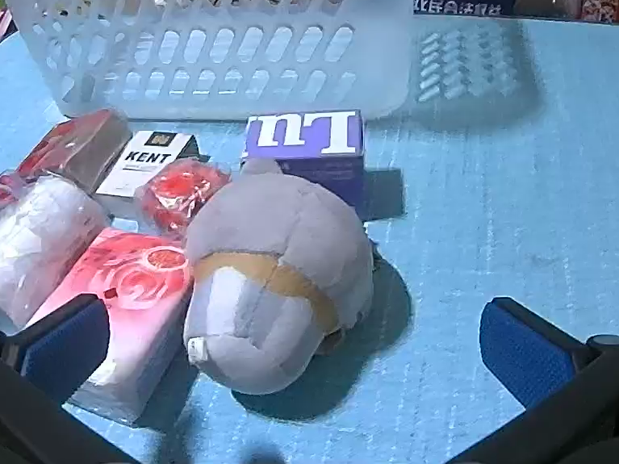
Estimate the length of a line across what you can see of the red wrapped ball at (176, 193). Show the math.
Actual size ≈ 3.8 cm
Edge pixels: (151, 224), (203, 161)
Apparent size = √((203 - 151)² + (224 - 161)²) = 82 px
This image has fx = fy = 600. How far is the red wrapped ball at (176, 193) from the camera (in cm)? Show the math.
Depth = focal length × actual size / apparent size = 600 × 3.8 / 82 = 27.8 cm
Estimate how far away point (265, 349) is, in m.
0.18
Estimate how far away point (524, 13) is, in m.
1.05
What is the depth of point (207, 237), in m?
0.21
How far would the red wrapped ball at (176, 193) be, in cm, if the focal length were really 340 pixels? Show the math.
Depth = focal length × actual size / apparent size = 340 × 3.8 / 82 = 15.8 cm
